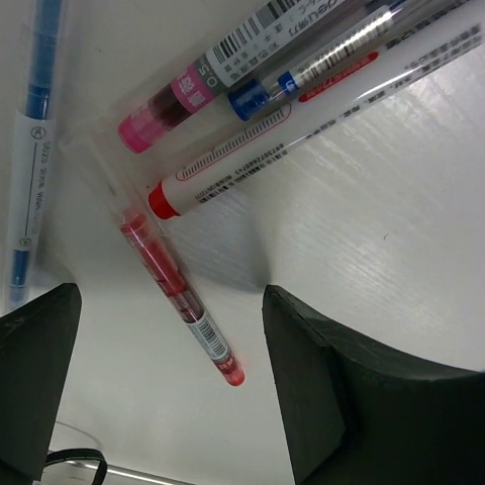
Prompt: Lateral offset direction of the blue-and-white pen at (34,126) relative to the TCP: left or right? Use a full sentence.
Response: In this image, the blue-and-white pen at (34,126) sits on the gripper's left.

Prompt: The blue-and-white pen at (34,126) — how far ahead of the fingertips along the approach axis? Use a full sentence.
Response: Counting only the direction the gripper points, the blue-and-white pen at (34,126) is ahead of the jaw tips by 0.6 cm.

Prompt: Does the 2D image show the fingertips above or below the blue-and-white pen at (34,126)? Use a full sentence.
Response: The fingertips appear below the blue-and-white pen at (34,126) in the 2D image.

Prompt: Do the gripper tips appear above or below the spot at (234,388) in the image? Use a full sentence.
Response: In the image, the gripper tips are above the spot at (234,388).

